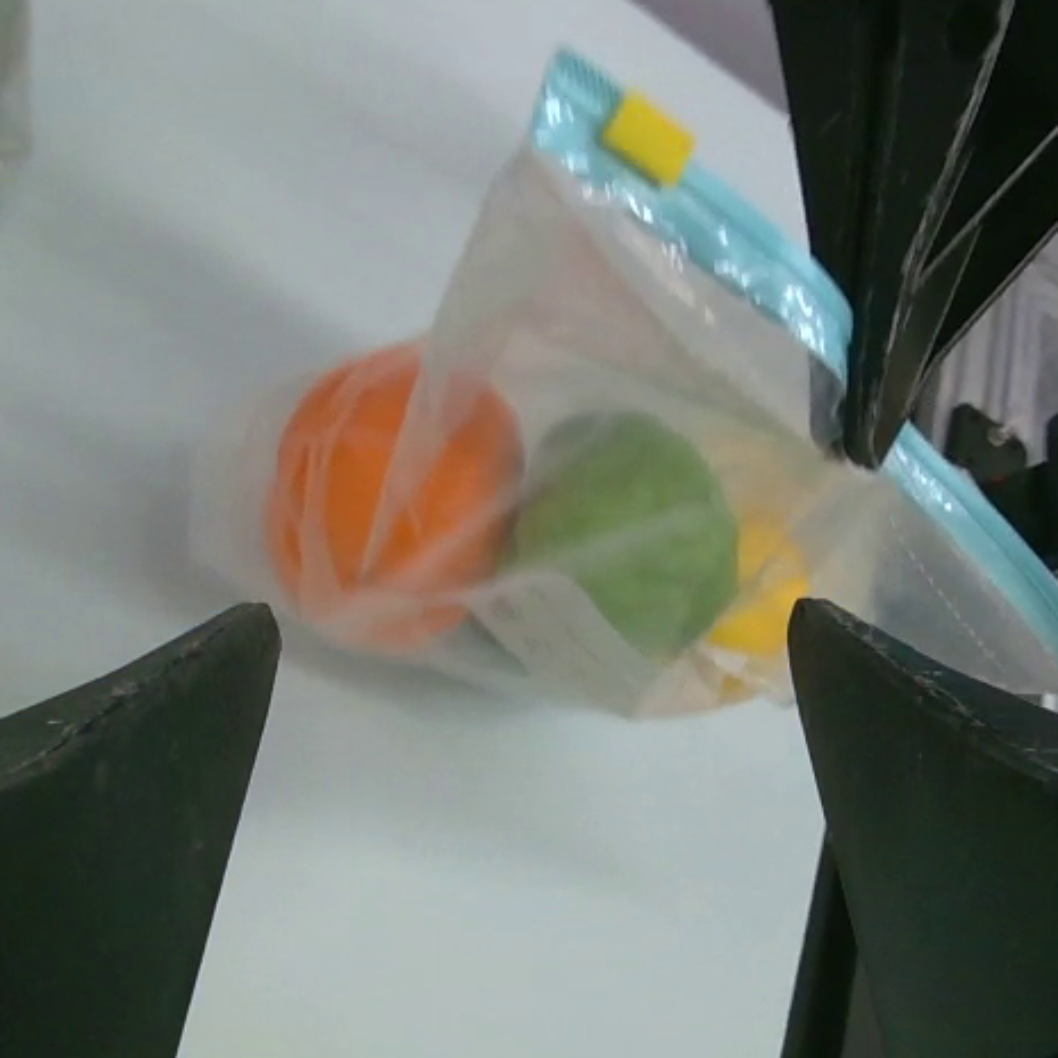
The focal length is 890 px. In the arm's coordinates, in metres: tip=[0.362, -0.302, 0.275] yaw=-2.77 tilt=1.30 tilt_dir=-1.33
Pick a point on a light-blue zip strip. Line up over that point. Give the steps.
Light-blue zip strip: at (701, 217)
Spot straight below the gripper: (286, 784)
Error right in the picture ≈ 0.021 m
Error up in the picture ≈ 0.070 m
Picture right, in the arm's axes = (cos(yaw), sin(yaw)) = (cos(-2.77), sin(-2.77)) = (-0.932, -0.363)
Picture up, in the arm's axes = (-sin(yaw), cos(yaw)) = (0.363, -0.932)
Move = error right × picture right + error up × picture up = 0.021 × (-0.932, -0.363) + 0.070 × (0.363, -0.932) = (0.006, -0.073) m
New position = tip + move = (0.362, -0.302) + (0.006, -0.073) = (0.368, -0.375) m
Length of the move = √(0.006² + (-0.073)²) = 0.073 m
Lined up before moving (within 0.02 m)? 0.073 ≥ 0.02, so no
